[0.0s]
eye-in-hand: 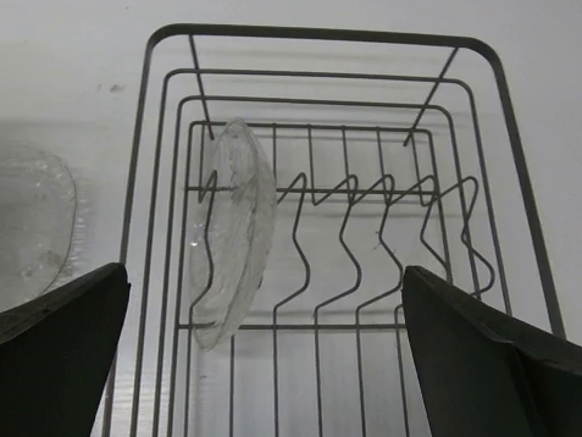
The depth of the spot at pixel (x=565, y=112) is 0.47 metres.
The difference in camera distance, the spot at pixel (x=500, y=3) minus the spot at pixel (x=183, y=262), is 0.14 metres.
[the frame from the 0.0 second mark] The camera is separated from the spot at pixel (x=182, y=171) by 0.41 metres.
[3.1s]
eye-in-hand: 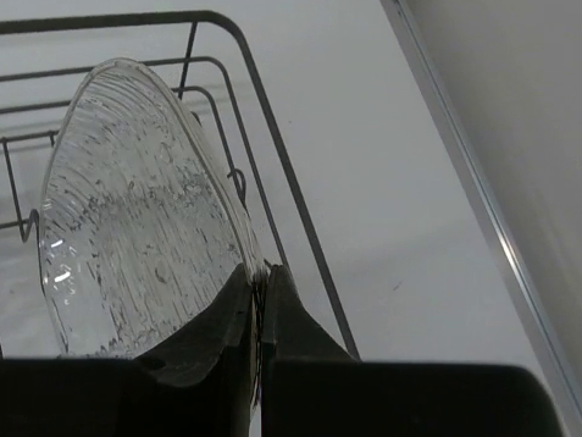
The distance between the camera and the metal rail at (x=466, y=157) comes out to 0.51 metres.
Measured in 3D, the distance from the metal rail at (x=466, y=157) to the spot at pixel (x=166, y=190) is 0.40 metres.
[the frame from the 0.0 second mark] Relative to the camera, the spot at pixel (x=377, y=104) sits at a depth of 0.42 metres.
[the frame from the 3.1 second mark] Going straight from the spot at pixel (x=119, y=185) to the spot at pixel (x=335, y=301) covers 0.14 metres.
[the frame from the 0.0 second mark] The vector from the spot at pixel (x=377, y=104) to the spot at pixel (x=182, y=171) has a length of 0.18 metres.
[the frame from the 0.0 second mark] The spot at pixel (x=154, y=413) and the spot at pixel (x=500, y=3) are 0.52 metres apart.
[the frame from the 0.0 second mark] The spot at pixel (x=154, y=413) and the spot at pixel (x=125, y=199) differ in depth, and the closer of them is the spot at pixel (x=154, y=413).
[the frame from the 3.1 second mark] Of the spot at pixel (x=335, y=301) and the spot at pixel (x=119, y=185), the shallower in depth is the spot at pixel (x=119, y=185).
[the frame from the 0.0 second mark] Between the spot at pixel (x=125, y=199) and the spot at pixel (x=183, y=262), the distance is 0.07 metres.
